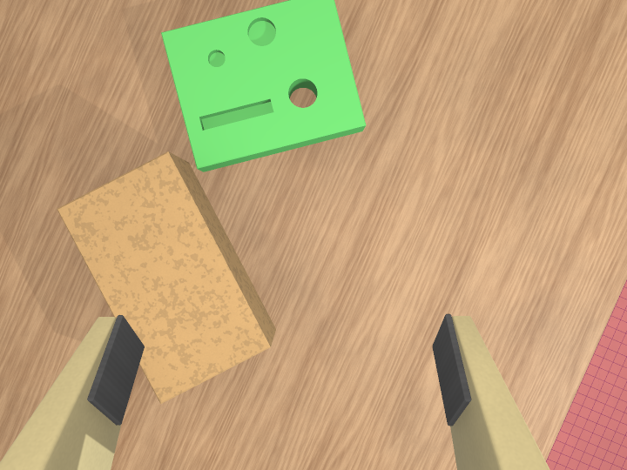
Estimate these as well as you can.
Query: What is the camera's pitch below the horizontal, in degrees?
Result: 89
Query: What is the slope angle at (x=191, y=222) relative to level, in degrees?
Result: 0
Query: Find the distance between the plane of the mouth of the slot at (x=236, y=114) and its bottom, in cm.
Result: 0.5
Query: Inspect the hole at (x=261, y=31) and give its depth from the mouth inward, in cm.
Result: 0.3
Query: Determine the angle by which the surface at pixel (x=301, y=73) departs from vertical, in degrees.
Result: 90
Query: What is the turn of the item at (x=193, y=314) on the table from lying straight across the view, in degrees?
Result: 63
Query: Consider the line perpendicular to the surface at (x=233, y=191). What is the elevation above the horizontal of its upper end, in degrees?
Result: 90
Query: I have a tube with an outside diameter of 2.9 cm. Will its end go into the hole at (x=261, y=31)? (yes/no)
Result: No
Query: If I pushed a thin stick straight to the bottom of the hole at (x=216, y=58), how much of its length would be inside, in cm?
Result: 0.3
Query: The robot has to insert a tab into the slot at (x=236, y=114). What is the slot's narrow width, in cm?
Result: 0.7
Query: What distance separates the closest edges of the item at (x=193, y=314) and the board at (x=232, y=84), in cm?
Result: 0.4
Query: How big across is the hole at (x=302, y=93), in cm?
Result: 1.5
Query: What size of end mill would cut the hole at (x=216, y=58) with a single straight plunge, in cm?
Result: 0.9
